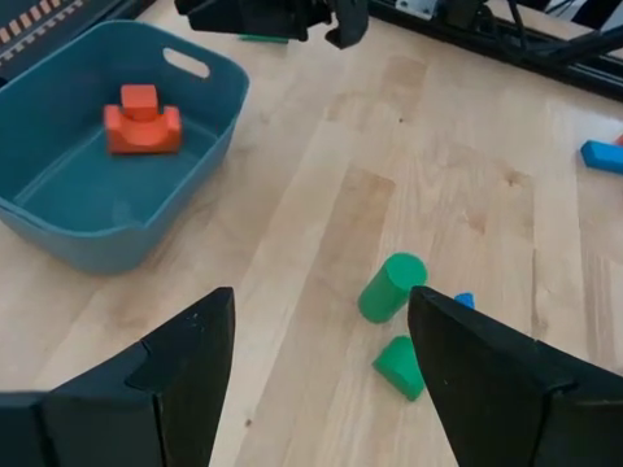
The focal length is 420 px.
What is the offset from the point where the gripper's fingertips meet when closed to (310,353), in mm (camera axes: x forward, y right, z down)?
(195, -3, 67)

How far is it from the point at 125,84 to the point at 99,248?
0.197 metres

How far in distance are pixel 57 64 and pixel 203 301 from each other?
0.318 meters

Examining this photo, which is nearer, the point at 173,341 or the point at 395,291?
the point at 173,341

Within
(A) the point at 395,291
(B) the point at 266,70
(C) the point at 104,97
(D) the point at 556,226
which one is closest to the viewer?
(A) the point at 395,291

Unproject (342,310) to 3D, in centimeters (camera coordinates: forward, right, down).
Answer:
(32.9, 2.3, 6.0)

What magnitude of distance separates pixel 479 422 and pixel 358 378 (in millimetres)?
236

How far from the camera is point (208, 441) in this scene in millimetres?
81

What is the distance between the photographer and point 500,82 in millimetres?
548

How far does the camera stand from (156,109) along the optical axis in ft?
1.203

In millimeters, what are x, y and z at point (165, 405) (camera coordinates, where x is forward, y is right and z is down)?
(59, -21, 25)

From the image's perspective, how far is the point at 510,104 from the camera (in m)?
0.526

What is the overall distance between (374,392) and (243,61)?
374 mm

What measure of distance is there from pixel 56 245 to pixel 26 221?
1.06 inches

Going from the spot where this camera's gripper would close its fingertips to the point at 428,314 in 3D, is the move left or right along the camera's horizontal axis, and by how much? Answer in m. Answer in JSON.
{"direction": "right", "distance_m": 0.024}

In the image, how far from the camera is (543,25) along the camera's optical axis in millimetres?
648

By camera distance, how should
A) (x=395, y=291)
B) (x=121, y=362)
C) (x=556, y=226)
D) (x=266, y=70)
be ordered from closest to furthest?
1. (x=121, y=362)
2. (x=395, y=291)
3. (x=556, y=226)
4. (x=266, y=70)

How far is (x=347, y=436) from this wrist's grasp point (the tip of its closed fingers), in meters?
0.205

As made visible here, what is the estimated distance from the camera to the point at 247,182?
38.0 centimetres

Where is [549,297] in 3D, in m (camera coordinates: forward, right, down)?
(0.376, 0.205, 0.056)

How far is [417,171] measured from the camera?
0.430m

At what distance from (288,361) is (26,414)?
27.6cm

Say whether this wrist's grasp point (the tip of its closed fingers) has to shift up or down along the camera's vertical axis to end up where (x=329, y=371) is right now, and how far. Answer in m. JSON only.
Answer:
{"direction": "down", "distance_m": 0.078}

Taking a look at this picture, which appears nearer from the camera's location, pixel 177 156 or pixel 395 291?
pixel 395 291

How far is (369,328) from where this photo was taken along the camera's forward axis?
0.325m

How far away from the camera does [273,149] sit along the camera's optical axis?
0.409m

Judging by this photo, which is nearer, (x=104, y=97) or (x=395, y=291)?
(x=395, y=291)
